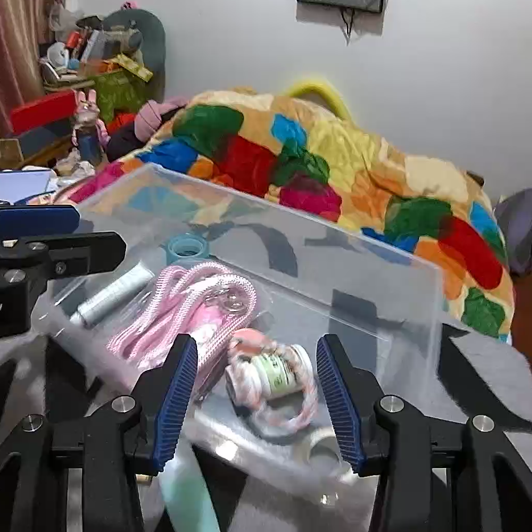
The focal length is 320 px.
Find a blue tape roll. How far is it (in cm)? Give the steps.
Location: (187, 245)
Endpoints: (165, 250), (208, 244)
Size in the image = sqrt((208 - 165)**2 + (250 - 244)**2) = 43 px
True size ~ 3.7 cm
Depth = focal length * true size / size in the image = 320 * 3.7 / 43 = 27.5 cm
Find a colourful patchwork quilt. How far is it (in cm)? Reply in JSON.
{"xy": [287, 151], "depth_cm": 69.4}
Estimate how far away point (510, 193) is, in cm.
130.5
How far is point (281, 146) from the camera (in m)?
0.69
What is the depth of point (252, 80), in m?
1.48
